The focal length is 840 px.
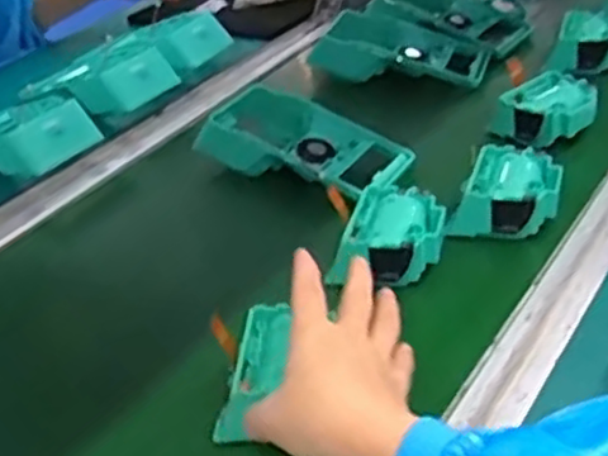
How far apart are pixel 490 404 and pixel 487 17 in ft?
1.905

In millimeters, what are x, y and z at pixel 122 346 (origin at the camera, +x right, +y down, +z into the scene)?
(-182, 117, 862)

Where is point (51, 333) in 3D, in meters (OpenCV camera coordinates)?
(-0.247, 0.102, 0.841)

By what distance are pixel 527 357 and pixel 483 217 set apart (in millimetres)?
133

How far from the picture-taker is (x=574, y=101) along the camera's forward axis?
28.17 inches

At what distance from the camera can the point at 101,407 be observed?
0.866m

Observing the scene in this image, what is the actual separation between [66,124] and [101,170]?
0.054 m

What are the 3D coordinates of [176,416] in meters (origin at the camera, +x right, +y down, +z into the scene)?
(-0.128, 0.188, 0.873)

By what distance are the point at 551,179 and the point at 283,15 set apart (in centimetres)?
54.8

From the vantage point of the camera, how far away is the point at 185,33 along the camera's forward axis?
90.5 centimetres

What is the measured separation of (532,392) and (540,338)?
0.042 metres

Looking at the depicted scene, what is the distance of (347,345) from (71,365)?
50.1 cm

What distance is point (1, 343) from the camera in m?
0.827

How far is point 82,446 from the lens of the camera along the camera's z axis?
2.831 feet

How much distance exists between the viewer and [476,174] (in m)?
0.642

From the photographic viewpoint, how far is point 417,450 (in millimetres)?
355

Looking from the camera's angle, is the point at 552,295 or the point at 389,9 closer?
the point at 552,295

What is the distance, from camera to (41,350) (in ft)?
2.762

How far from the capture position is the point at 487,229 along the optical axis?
62.0 centimetres
